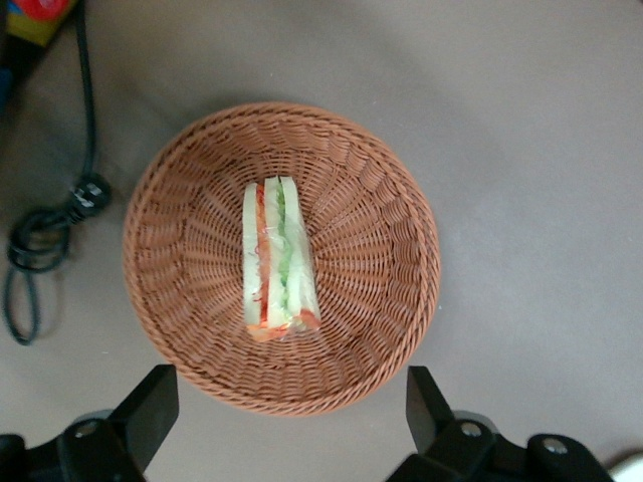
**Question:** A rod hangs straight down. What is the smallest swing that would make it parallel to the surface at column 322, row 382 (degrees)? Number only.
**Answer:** 31

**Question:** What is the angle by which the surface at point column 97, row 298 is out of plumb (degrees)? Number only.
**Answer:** 90

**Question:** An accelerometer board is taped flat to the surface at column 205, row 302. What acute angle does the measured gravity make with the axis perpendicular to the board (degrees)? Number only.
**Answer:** 2

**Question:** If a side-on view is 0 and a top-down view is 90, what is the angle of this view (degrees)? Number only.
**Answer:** 78

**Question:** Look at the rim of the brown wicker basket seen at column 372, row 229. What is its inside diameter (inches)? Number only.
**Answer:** 10.8

